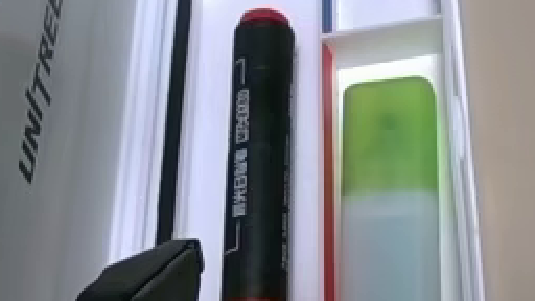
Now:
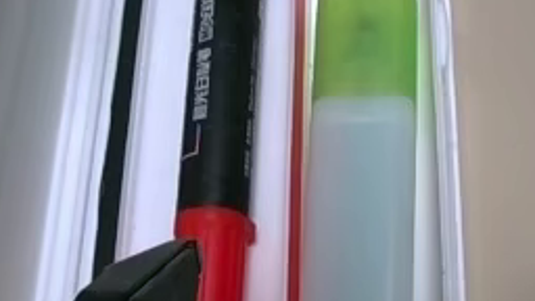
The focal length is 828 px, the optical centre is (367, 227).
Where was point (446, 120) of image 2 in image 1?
[466, 208]
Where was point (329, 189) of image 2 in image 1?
[360, 277]
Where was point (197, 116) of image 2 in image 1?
[236, 213]
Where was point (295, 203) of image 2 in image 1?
[329, 291]
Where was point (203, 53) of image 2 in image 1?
[240, 154]
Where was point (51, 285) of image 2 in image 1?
out of view
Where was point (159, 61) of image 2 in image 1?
[200, 160]
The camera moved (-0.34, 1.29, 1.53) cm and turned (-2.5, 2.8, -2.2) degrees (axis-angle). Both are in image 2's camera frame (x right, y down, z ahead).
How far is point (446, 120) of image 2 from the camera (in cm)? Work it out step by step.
Match in image 1: (466, 208)
Lens distortion: small
Without the rotation = (466, 208) rotated by (2.5, -2.8, 2.2) degrees = (427, 175)
Parallax in y = 175 - 120 = 55 px
Pixels from centre = 175 - 227 = -52 px
Depth = (focal length * move down - pixels from centre * move ahead) / parallax = (828 * 1.29 - (-52) * 1.53) / 55 = (1068.12 - (-79.56)) / 55 = 1147.68 / 55 = 20.9 cm
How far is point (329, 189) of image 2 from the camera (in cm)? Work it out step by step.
Match in image 1: (360, 277)
Lens distortion: small
Without the rotation = (360, 277) rotated by (2.5, -2.8, 2.2) degrees = (318, 240)
Parallax in y = 240 - 189 = 51 px
Pixels from centre = 240 - 227 = 13 px
Depth = (focal length * move down - pixels from centre * move ahead) / parallax = (828 * 1.29 - 13 * 1.53) / 51 = (1068.12 - 19.89) / 51 = 1048.23 / 51 = 20.6 cm
